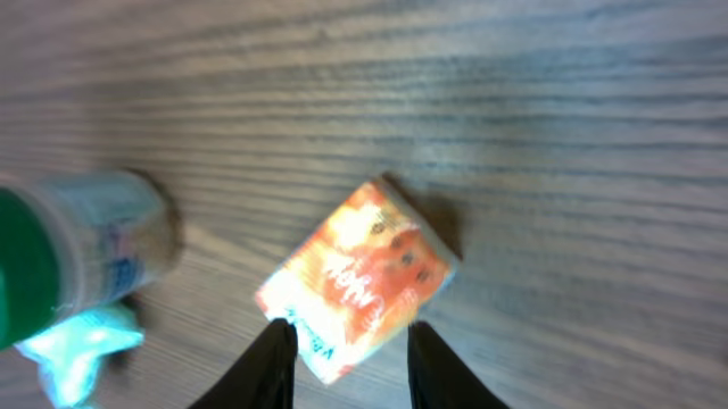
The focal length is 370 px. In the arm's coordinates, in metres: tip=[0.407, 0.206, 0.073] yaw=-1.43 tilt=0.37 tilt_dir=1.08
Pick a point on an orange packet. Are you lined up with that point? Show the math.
Orange packet: at (349, 289)
Where the gripper would land: (397, 272)
Error right in the image ≈ -0.019 m
Error up in the image ≈ -0.009 m
Image right, in the arm's axes = (cos(yaw), sin(yaw)) = (cos(-1.43), sin(-1.43)) = (0.140, -0.990)
Image up, in the arm's axes = (-sin(yaw), cos(yaw)) = (0.990, 0.140)
Move = error right × image right + error up × image up = -0.019 × (0.140, -0.990) + (-0.009) × (0.990, 0.140) = (-0.012, 0.018) m
Goal = tip + move = (0.407, 0.206) + (-0.012, 0.018) = (0.395, 0.224) m
Distance to move = √((-0.012)² + 0.018²) = 0.022 m
Lined up (within 0.02 m)? 0.022 ≥ 0.02, so no
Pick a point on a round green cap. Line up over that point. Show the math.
Round green cap: at (29, 260)
Where the gripper would land: (397, 272)
Error right in the image ≈ -0.133 m
Error up in the image ≈ 0.003 m
Image right, in the arm's axes = (cos(yaw), sin(yaw)) = (cos(-1.43), sin(-1.43)) = (0.140, -0.990)
Image up, in the arm's axes = (-sin(yaw), cos(yaw)) = (0.990, 0.140)
Move = error right × image right + error up × image up = -0.133 × (0.140, -0.990) + 0.003 × (0.990, 0.140) = (-0.016, 0.132) m
Goal = tip + move = (0.407, 0.206) + (-0.016, 0.132) = (0.391, 0.338) m
Distance to move = √((-0.016)² + 0.132²) = 0.133 m
Already lined up (within 0.02 m)? 0.133 ≥ 0.02, so no
